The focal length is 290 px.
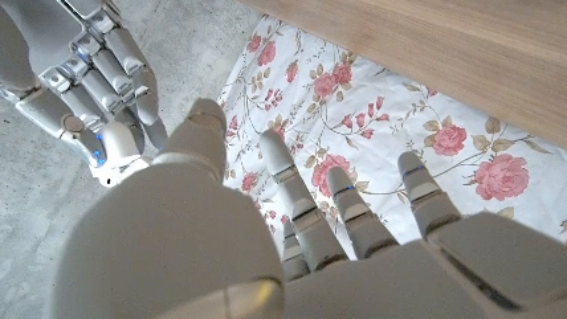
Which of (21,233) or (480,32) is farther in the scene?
(21,233)

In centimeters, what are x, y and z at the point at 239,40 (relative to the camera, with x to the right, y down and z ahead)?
(-13.7, -34.0, 97.1)

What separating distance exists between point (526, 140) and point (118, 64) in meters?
0.477

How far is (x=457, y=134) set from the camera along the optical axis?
0.444m

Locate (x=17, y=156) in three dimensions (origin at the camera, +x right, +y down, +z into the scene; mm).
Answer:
(-674, -2, 784)

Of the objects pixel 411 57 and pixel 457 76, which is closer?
pixel 457 76

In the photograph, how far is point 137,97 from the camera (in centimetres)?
24.7

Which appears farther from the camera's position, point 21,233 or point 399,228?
point 21,233

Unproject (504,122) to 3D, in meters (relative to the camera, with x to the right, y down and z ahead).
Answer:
(0.309, -0.047, 0.405)

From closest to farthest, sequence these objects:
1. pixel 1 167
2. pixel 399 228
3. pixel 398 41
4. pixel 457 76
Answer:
1. pixel 457 76
2. pixel 398 41
3. pixel 399 228
4. pixel 1 167

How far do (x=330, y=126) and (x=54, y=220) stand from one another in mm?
867

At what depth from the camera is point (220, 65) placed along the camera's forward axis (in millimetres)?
991

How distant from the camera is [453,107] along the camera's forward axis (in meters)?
0.458

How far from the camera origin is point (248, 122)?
0.788 meters

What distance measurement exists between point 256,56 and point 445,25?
0.579 m

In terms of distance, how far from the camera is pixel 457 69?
37.0cm

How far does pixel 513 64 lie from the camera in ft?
0.956

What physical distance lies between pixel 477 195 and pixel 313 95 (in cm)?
38.0

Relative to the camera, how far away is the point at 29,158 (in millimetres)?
801

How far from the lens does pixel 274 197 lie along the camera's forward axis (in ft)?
2.151

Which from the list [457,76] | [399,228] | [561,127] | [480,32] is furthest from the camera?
[399,228]

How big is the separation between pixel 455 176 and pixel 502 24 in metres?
0.229

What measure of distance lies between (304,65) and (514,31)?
490 millimetres
